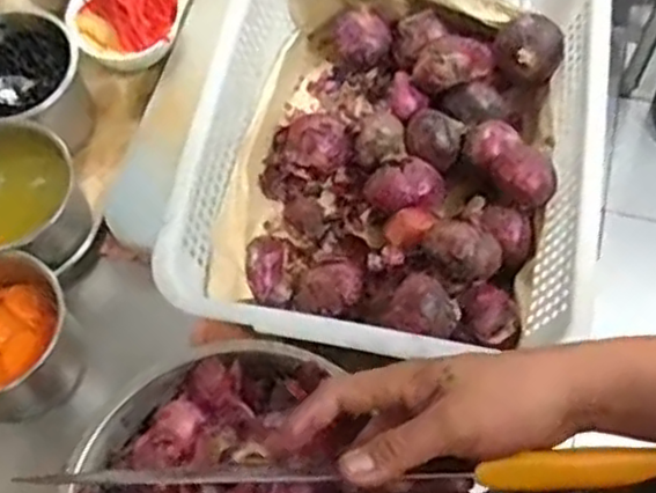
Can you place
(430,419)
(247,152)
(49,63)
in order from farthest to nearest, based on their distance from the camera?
(49,63), (247,152), (430,419)

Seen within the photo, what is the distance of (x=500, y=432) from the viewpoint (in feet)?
1.328

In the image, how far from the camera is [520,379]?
41.8 centimetres

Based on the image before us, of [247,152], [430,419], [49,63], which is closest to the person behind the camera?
[430,419]

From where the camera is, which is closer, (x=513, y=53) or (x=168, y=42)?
(x=513, y=53)

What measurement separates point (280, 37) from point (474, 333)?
340mm

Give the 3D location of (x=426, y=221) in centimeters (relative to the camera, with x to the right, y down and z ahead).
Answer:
(7.8, -1.9, 64.2)

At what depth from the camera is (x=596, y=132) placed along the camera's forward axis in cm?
61.4

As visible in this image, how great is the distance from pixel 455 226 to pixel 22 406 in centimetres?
38.8

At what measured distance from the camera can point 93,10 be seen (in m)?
0.804

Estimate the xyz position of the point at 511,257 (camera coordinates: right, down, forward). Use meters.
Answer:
(0.145, 0.009, 0.638)

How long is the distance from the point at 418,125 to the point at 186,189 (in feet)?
0.686

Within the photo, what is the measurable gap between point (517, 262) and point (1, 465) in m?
0.494

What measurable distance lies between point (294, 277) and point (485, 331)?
165 mm

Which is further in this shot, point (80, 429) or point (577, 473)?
point (80, 429)

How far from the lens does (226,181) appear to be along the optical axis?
2.137 feet

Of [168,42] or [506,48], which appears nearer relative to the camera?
[506,48]

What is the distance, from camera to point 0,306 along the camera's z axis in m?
0.657

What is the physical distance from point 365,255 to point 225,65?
191mm

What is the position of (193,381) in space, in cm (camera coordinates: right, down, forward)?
(-9.6, 9.7, 57.4)

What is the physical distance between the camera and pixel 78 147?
78.9 cm

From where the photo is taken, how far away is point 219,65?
0.647 meters

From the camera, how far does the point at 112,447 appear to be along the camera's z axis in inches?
22.38
